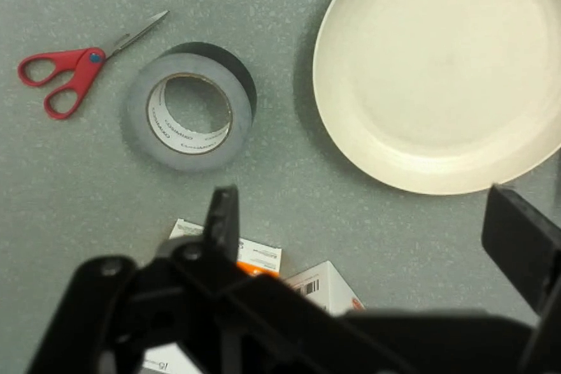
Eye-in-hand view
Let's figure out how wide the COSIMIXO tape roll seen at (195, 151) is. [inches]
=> 4.5 in
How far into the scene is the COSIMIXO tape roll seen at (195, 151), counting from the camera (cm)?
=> 45.5 cm
